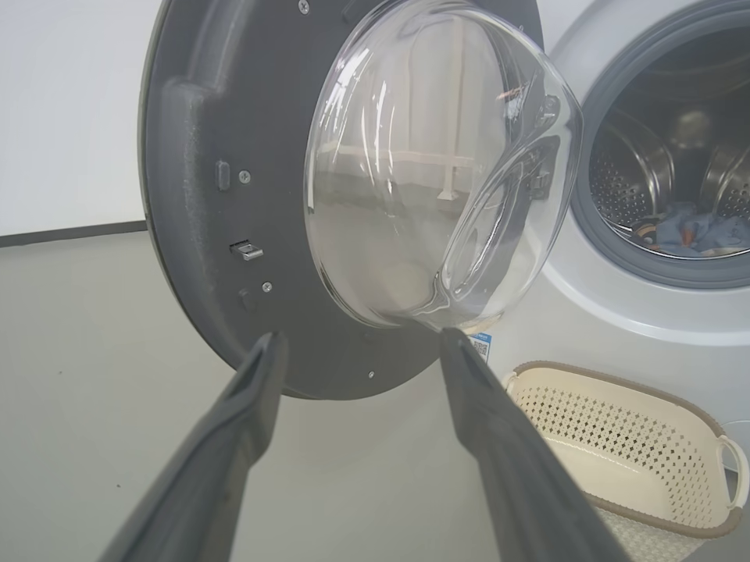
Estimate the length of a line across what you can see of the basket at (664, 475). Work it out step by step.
True size ≈ 24.2 cm
Edges: (586, 370), (711, 538)
Size in pixels = √((711 - 586)² + (538 - 370)²) = 209 px
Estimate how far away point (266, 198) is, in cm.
23.6
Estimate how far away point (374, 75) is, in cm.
24.8
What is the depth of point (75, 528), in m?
0.514
